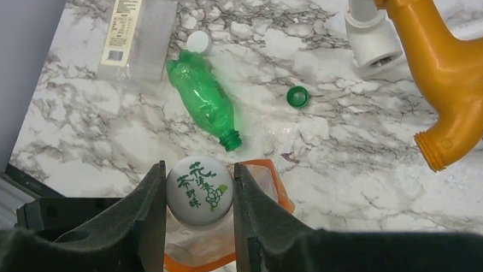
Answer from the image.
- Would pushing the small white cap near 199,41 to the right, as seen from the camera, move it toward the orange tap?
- Yes
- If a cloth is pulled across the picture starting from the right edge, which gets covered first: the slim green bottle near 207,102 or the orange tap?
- The orange tap
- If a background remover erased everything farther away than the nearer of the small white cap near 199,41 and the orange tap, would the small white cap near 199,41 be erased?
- Yes
